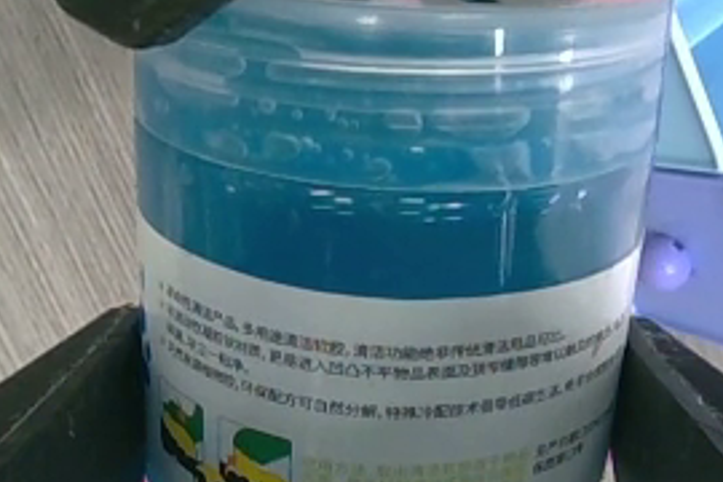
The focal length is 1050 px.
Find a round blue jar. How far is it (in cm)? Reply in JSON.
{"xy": [394, 287], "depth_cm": 10.5}
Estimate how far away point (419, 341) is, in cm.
10.7
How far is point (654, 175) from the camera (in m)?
0.334
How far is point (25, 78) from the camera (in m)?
0.278
